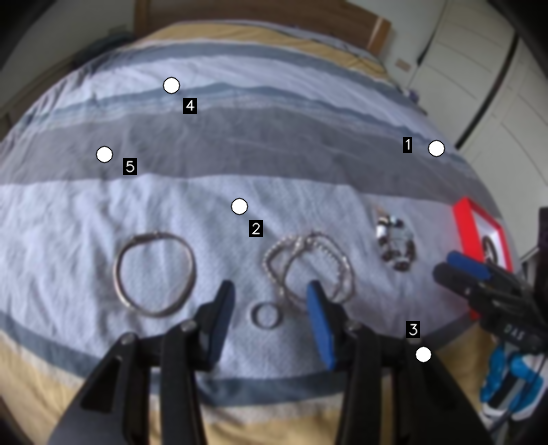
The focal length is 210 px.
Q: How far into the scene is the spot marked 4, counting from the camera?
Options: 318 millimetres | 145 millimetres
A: 318 millimetres
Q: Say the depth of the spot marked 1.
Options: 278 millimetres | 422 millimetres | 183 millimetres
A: 422 millimetres
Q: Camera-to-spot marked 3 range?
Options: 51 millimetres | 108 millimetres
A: 51 millimetres
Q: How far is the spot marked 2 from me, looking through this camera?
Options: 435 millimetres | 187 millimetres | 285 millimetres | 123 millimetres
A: 187 millimetres
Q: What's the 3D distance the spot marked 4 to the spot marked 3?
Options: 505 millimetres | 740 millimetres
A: 505 millimetres
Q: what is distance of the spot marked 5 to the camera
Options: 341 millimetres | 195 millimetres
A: 195 millimetres
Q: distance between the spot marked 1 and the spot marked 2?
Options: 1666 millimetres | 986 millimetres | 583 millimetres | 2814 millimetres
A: 583 millimetres
